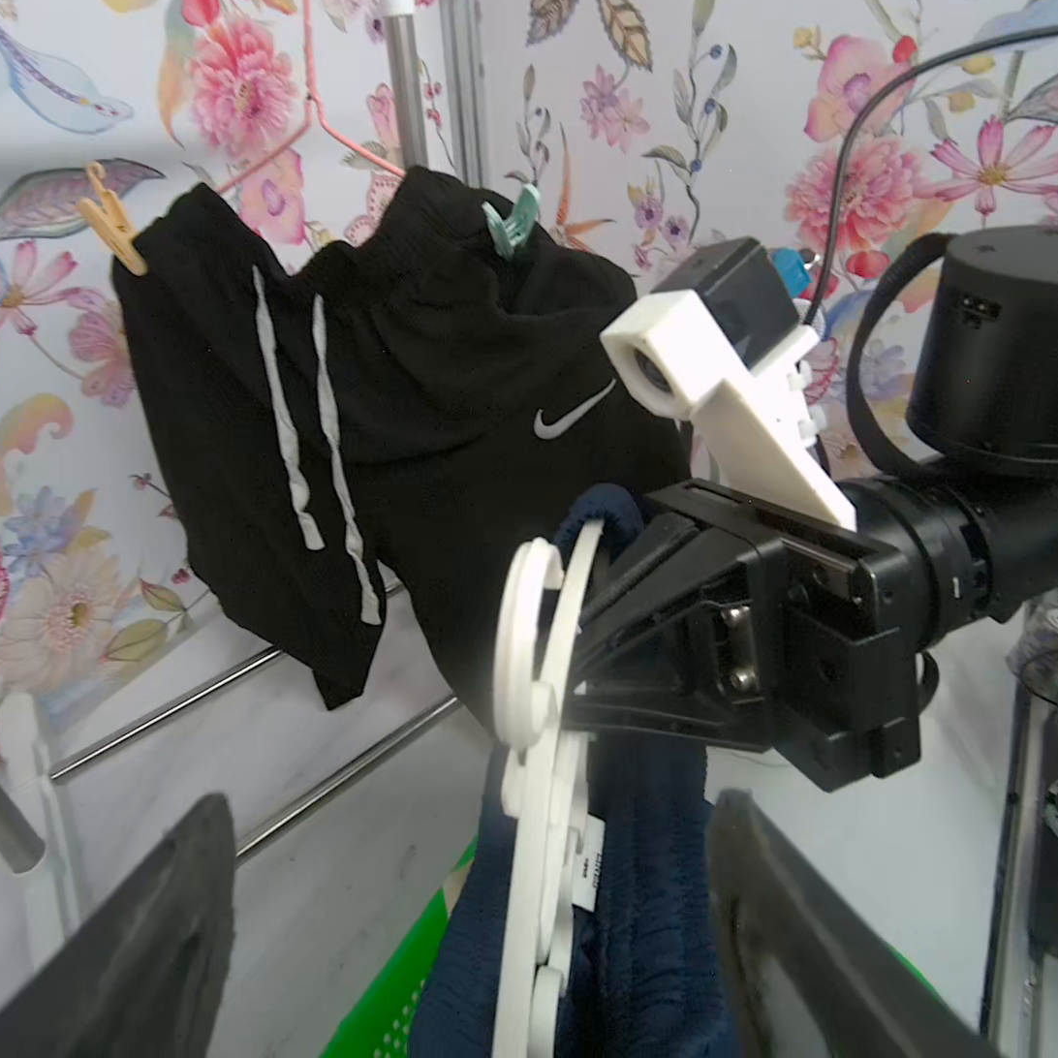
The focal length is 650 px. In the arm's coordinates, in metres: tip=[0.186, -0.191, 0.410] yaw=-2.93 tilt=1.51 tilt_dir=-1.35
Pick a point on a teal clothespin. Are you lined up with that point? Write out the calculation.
Teal clothespin: pixel (511, 230)
Going straight down, the gripper lands: below the picture
Gap right in the picture ≈ 0.021 m
Gap up in the picture ≈ 0.337 m
Picture right, in the arm's axes = (cos(yaw), sin(yaw)) = (cos(-2.93), sin(-2.93)) = (-0.978, -0.210)
Picture up, in the arm's axes = (-sin(yaw), cos(yaw)) = (0.210, -0.978)
Move = gap right × picture right + gap up × picture up = 0.021 × (-0.978, -0.210) + 0.337 × (0.210, -0.978) = (0.050, -0.334) m
Goal = tip + move = (0.186, -0.191) + (0.050, -0.334) = (0.236, -0.525) m
Length of the move = √(0.050² + (-0.334)²) = 0.338 m
Lined up (within 0.02 m)? 0.338 ≥ 0.02, so no
